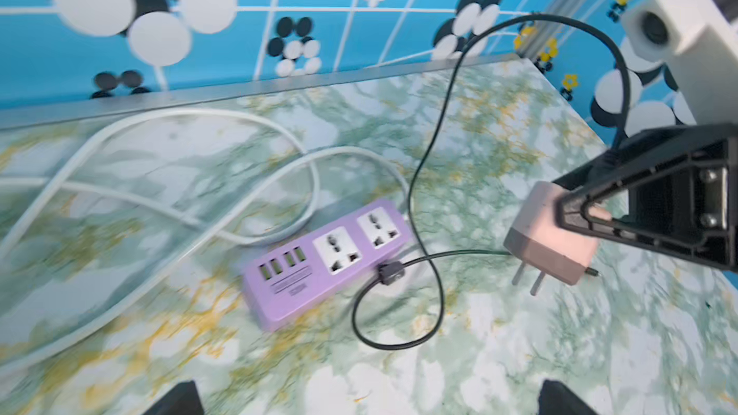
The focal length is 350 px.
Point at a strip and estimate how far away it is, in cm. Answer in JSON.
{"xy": [321, 261], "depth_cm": 30.9}
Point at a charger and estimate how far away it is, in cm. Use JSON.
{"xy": [550, 243], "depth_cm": 20.2}
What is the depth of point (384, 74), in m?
0.547
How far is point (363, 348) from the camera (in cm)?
30.8
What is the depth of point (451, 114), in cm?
55.2
